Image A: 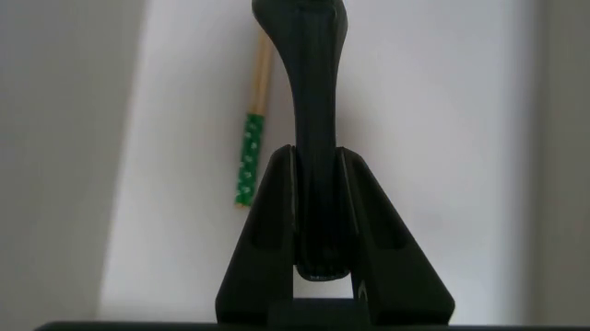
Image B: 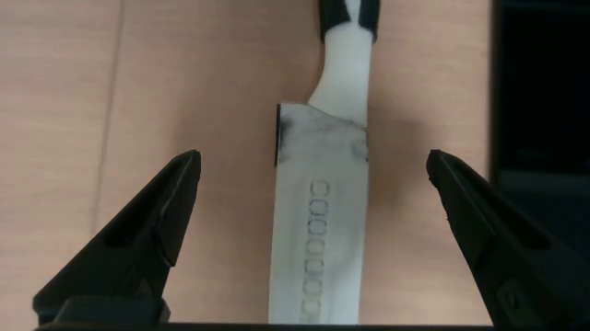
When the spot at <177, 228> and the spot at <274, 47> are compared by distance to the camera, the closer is the spot at <177, 228>.
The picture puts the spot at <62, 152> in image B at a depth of 16.0 cm.
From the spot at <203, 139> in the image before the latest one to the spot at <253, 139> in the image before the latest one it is 4.4 cm.
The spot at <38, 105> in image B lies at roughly 16.0 cm from the camera.
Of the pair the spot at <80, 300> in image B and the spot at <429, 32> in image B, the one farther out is the spot at <429, 32> in image B.
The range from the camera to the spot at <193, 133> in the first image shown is 25.6 cm.
